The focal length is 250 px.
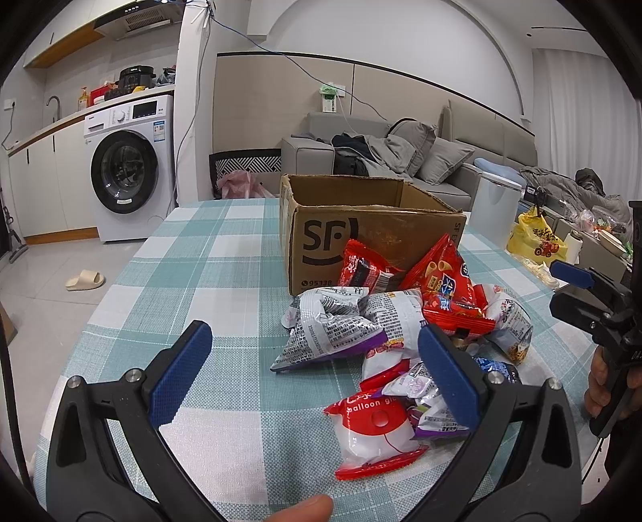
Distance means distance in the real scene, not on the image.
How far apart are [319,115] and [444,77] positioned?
4.550ft

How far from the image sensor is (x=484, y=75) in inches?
66.96

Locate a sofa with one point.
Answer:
(441, 192)

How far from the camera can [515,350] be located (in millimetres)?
174

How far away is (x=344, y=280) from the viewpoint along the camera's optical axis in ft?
0.803

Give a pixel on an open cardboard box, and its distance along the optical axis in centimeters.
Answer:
(361,225), 24.4 centimeters

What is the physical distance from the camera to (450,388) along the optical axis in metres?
0.073

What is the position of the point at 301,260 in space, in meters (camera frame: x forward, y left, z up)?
(0.255, 0.014, -0.009)

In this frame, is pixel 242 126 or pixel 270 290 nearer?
pixel 270 290

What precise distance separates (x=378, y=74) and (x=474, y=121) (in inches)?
43.46

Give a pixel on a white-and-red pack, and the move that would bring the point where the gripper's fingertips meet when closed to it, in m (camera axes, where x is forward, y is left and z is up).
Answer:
(372,433), offset (-0.013, -0.035, -0.075)

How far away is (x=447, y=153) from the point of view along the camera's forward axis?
1460 mm

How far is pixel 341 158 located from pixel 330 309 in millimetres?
1135

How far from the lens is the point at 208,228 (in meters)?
0.436

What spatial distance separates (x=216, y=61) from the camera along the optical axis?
4.333 feet

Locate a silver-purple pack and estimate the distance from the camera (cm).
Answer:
(329, 333), 17.0 cm

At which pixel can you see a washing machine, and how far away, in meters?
(129,173), 1.177 meters

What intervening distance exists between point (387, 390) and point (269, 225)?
375 mm

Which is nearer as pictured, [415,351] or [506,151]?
[415,351]

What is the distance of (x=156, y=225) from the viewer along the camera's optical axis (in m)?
1.303

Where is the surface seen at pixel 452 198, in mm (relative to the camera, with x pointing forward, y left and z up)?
(1408, -885, 348)

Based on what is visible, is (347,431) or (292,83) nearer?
(347,431)
